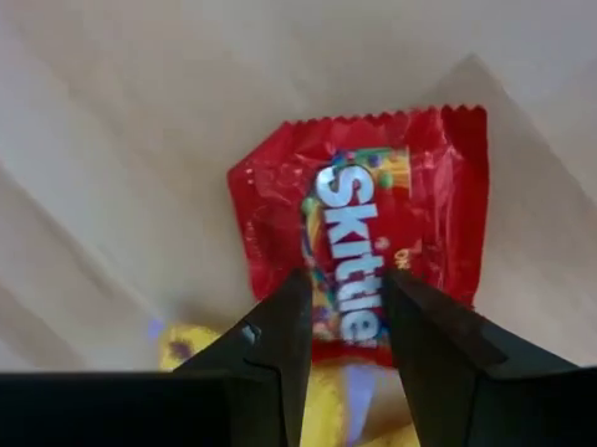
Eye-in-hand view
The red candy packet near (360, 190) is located 3 cm from the end effector's fingertips.
